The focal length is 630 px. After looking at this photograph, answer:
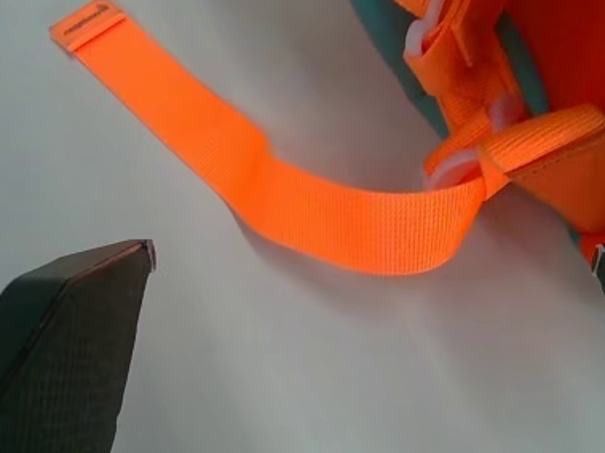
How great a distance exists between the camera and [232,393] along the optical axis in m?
0.174

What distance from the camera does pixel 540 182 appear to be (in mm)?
143

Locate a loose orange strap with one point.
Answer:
[268,181]

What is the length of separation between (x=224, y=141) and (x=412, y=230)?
6.8cm

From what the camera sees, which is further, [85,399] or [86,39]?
[86,39]

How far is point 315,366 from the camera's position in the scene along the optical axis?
0.177 meters

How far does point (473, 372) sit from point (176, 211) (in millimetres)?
99

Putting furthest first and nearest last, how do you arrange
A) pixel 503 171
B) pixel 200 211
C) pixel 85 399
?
pixel 200 211 > pixel 503 171 > pixel 85 399

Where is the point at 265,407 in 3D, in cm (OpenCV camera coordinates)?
(-1.0, 4.9, 17.3)

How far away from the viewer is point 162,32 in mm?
220

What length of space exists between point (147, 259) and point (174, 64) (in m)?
0.118

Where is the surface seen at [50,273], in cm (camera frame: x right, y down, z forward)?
(-3.1, 0.6, 7.9)

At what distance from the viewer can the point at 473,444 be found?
0.163m

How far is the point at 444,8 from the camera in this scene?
15.7 cm

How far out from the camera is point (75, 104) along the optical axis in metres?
0.209

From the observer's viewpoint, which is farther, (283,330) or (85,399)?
(283,330)

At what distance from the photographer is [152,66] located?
0.690ft
